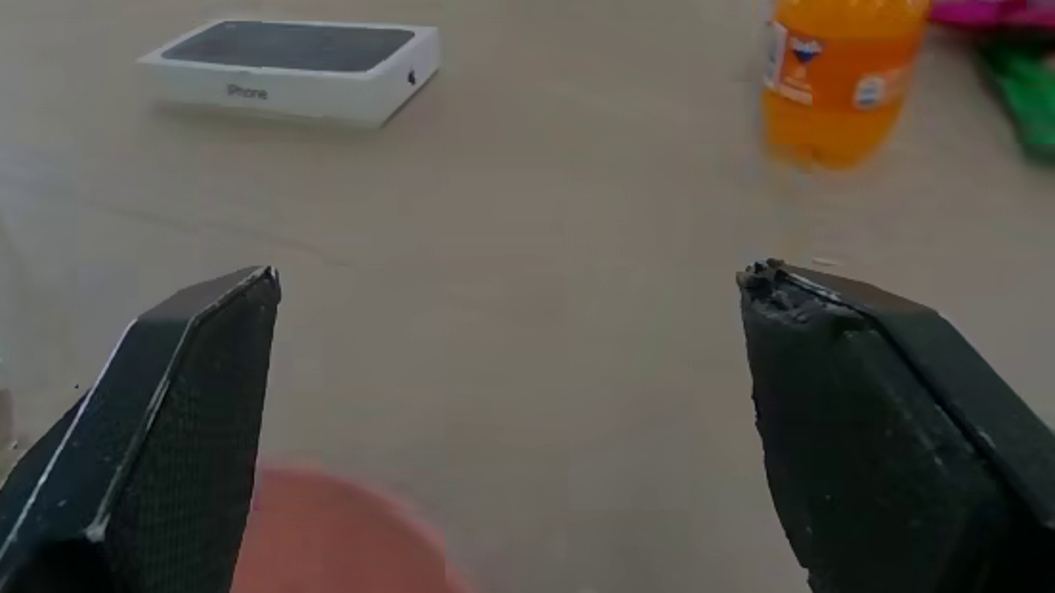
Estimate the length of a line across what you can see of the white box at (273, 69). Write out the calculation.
True size ≈ 19.0 cm
Opposite edges: (138, 62), (428, 78)
Size in pixels = sqrt((428 - 138)^2 + (78 - 62)^2) = 290 px
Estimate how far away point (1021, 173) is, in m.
0.34
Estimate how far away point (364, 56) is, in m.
0.46
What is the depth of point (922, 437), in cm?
6.3
